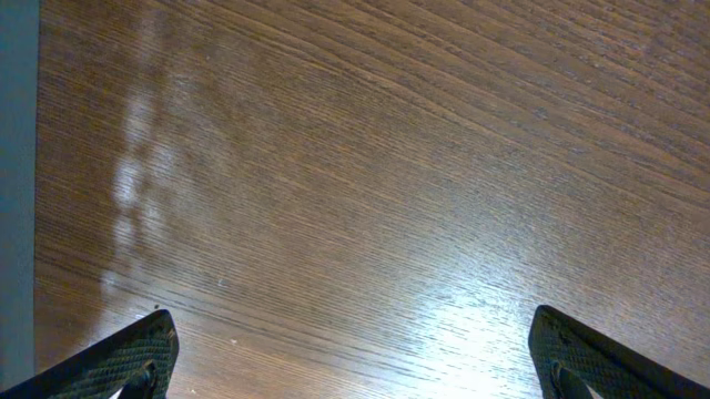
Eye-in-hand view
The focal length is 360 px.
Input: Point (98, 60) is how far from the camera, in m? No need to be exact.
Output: approximately 0.16 m
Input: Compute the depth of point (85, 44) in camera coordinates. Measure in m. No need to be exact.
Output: approximately 0.16 m
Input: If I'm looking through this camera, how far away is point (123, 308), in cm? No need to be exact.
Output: approximately 22 cm
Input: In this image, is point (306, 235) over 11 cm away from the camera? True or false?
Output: true
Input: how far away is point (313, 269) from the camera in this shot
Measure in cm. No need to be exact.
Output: approximately 20 cm
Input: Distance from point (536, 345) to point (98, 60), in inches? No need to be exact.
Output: approximately 8 in
